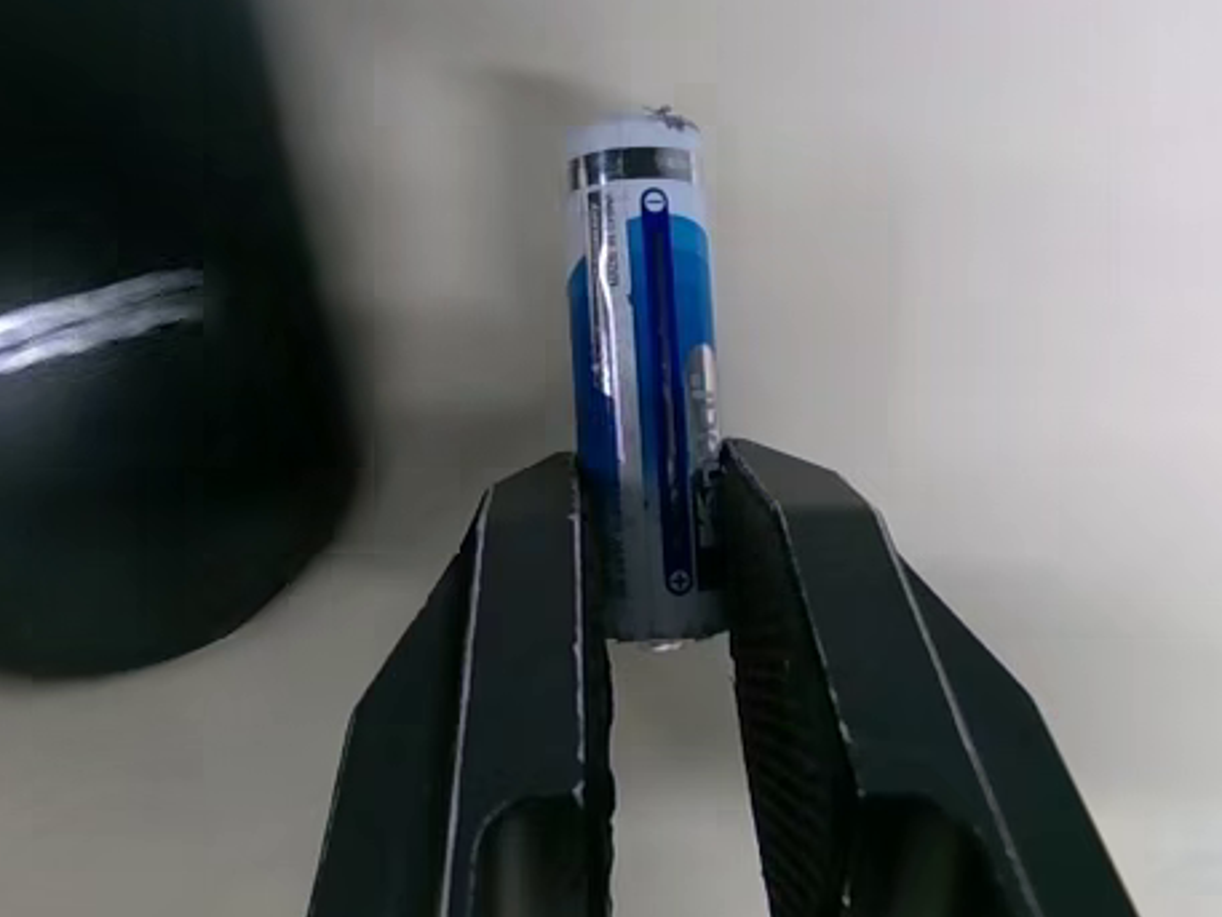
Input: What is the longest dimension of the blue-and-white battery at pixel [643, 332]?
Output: 4.6 centimetres
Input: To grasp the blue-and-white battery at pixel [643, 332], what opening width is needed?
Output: 1.2 centimetres
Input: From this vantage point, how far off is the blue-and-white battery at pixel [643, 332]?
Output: 9.2 centimetres
